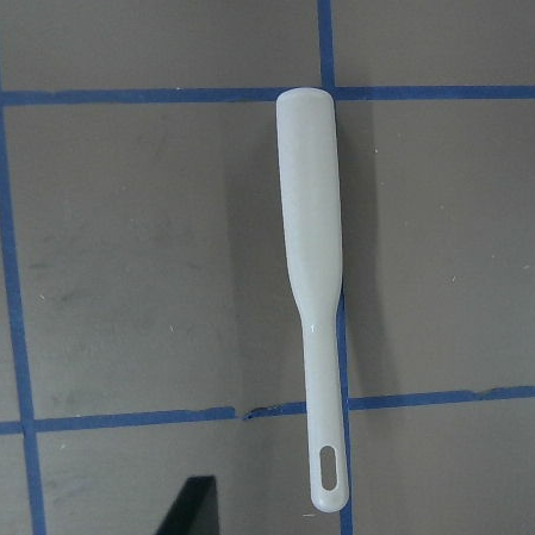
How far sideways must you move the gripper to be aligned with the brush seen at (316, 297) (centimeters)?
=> My estimate is 3.0 centimeters left.
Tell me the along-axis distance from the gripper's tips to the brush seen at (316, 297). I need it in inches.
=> Approximately 8.5 inches.
